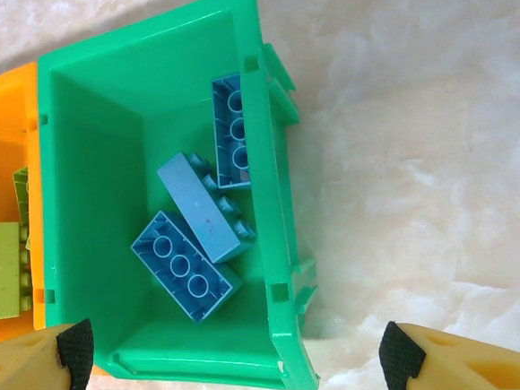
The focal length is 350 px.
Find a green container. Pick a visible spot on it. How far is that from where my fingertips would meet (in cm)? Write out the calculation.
Where the fingertips would meet: pixel (235, 341), depth: about 9.3 cm
Green container: pixel (82, 169), depth: about 19.1 cm
Ahead = object depth - fingertip depth = 19.1 - 9.3 = 9.8 cm
Right of the fingertips: about -8.3 cm
Down from the fingertips: about -5.7 cm
Distance = sqrt(ahead^2 + right^2 + down^2) = sqrt(9.8^2 + (-8.3)^2 + (-5.7)^2) = 14.1 cm
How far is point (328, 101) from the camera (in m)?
0.205
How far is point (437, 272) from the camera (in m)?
0.180
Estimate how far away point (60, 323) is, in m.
0.167
